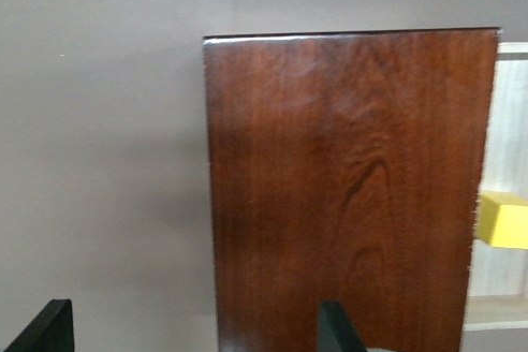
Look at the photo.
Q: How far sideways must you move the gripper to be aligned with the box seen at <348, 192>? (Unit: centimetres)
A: right: 12.8 cm
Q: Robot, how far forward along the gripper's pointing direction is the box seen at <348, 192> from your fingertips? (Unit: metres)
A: approximately 0.226 m
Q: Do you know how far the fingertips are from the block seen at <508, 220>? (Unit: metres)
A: approximately 0.419 m
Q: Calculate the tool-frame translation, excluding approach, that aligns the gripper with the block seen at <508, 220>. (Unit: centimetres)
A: right: 31.5 cm, down: 3.3 cm
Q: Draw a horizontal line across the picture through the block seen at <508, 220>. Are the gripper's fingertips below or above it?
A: below
